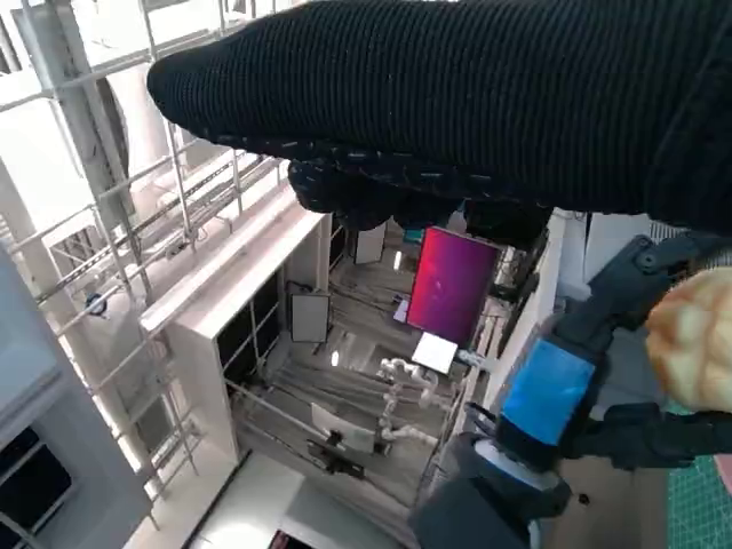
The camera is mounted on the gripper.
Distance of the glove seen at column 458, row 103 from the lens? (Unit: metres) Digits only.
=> 0.065
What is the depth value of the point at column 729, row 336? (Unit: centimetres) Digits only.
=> 18.3
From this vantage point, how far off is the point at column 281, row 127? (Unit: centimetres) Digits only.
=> 7.6
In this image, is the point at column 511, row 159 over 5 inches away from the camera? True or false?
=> False
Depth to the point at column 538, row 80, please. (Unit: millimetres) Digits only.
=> 62
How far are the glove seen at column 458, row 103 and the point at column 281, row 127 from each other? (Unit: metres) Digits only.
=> 0.029
